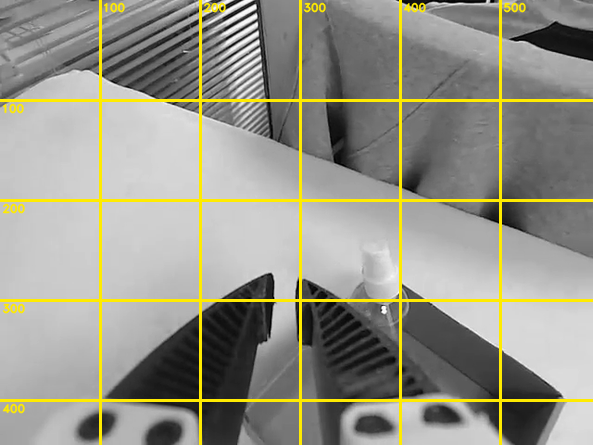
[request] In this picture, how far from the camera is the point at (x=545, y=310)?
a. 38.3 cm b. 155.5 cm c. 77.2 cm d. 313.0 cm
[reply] a.
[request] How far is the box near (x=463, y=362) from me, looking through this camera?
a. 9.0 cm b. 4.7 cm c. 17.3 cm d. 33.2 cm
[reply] d.
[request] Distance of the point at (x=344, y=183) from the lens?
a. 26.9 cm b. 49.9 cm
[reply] b.
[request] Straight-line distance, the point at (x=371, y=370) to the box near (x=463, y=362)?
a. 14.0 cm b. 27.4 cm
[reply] b.
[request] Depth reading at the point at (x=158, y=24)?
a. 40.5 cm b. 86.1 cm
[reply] b.
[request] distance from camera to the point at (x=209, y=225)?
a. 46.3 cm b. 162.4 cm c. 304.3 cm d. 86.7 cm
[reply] a.
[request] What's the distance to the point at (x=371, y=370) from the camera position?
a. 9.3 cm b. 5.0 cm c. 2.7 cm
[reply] a.
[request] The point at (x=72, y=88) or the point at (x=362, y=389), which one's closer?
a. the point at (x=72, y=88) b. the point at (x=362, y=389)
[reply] b.
